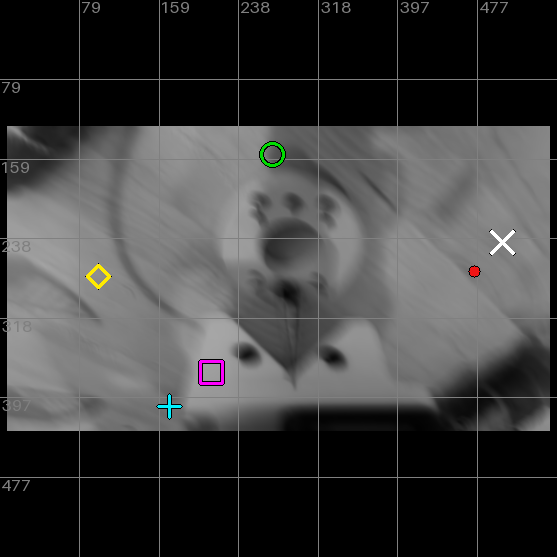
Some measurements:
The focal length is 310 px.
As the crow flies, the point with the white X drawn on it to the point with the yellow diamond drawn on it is eleven inches.
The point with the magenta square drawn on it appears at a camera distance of five inches.
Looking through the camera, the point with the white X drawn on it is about eight inches away.
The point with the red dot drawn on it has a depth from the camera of nine inches.
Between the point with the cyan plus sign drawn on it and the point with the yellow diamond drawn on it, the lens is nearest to the point with the yellow diamond drawn on it.
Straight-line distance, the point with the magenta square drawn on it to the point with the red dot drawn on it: eight inches.
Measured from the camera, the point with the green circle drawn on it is seven inches away.
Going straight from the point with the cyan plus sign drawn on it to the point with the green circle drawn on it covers nine inches.
